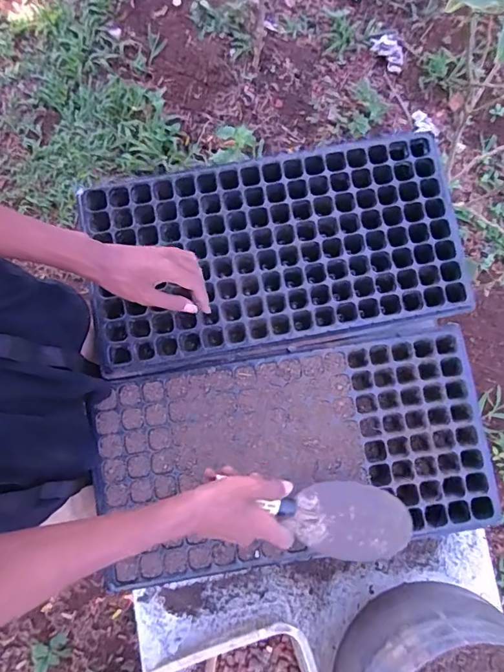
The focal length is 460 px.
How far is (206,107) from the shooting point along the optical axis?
150.2cm

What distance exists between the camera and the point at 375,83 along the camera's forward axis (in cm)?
166.8

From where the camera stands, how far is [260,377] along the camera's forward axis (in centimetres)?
63.8

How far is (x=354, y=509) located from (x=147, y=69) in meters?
1.55

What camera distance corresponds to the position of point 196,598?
0.64m

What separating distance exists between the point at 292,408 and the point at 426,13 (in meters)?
1.71

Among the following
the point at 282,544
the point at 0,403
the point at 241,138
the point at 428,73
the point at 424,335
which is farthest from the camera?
the point at 428,73

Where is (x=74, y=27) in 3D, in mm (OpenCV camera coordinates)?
(-606, -1054, 1582)

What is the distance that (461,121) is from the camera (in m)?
1.63

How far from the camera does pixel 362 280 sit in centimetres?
66.5

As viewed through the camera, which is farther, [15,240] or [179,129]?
[179,129]

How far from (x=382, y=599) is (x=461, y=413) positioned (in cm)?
26.5

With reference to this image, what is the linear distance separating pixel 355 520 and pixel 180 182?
511 mm

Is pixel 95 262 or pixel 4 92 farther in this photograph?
pixel 4 92

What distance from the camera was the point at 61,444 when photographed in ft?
1.70

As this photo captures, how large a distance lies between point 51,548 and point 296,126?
141.8 cm

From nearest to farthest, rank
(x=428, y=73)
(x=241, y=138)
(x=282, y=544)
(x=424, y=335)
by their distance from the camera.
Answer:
(x=282, y=544), (x=424, y=335), (x=241, y=138), (x=428, y=73)

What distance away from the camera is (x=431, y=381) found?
65.1 cm

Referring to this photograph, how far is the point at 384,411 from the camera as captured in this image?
642 millimetres

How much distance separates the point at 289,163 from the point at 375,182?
0.13 metres

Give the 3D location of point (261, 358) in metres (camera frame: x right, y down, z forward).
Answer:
(0.013, 0.032, 0.641)

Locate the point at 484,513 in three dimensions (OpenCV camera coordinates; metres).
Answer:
(0.310, 0.237, 0.619)
